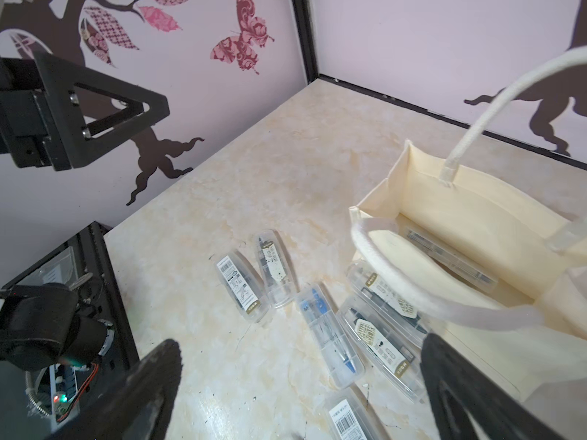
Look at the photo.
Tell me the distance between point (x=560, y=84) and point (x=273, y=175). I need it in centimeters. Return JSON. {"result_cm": 52.1}
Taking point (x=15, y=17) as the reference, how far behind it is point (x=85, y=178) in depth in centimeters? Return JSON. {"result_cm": 17.3}
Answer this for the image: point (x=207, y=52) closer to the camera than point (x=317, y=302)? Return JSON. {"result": false}
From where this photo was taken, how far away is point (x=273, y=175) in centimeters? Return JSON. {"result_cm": 55.3}
